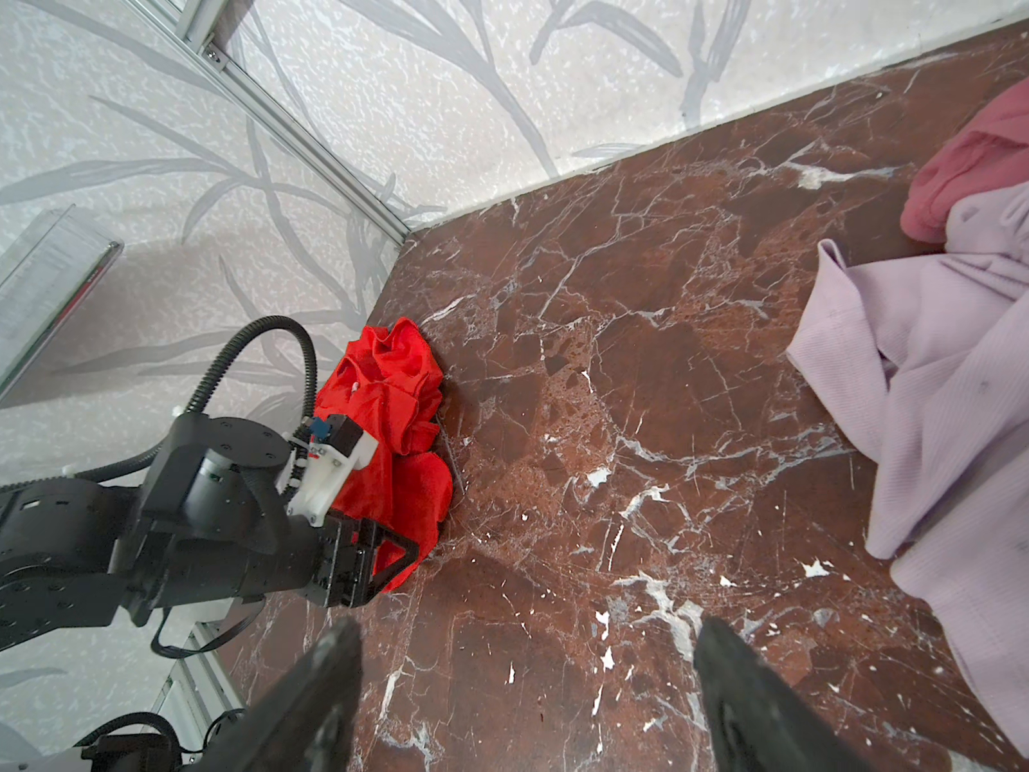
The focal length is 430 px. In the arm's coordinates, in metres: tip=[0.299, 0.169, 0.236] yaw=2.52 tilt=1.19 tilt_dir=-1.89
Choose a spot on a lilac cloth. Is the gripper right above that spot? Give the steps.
Lilac cloth: pixel (999, 416)
Spot straight below the gripper: (759, 686)
Error right in the picture ~ 0.134 m
Error up in the picture ~ 0.081 m
Picture right, in the arm's axes = (cos(yaw), sin(yaw)) = (cos(2.52), sin(2.52)) = (-0.813, 0.582)
Picture up, in the arm's axes = (-sin(yaw), cos(yaw)) = (-0.582, -0.813)
Move = error right * picture right + error up * picture up = 0.134 * (-0.813, 0.582) + 0.081 * (-0.582, -0.813) = (-0.156, 0.012) m
Goal = tip + move = (0.299, 0.169) + (-0.156, 0.012) = (0.143, 0.181) m
Distance to move = sqrt((-0.156)**2 + 0.012**2) = 0.156 m
Lined up (within 0.02 m)? 0.156 >= 0.02, so no
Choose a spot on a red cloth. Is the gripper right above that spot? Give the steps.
Red cloth: pixel (382, 387)
Spot straight below the gripper: (759, 686)
Error right in the picture ~ -0.300 m
Error up in the picture ~ 0.276 m
Picture right, in the arm's axes = (cos(yaw), sin(yaw)) = (cos(2.52), sin(2.52)) = (-0.813, 0.582)
Picture up, in the arm's axes = (-sin(yaw), cos(yaw)) = (-0.582, -0.813)
Move = error right * picture right + error up * picture up = -0.300 * (-0.813, 0.582) + 0.276 * (-0.582, -0.813) = (0.083, -0.399) m
Goal = tip + move = (0.299, 0.169) + (0.083, -0.399) = (0.382, -0.230) m
Distance to move = sqrt(0.083**2 + (-0.399)**2) = 0.408 m
Lined up (within 0.02 m)? 0.408 >= 0.02, so no
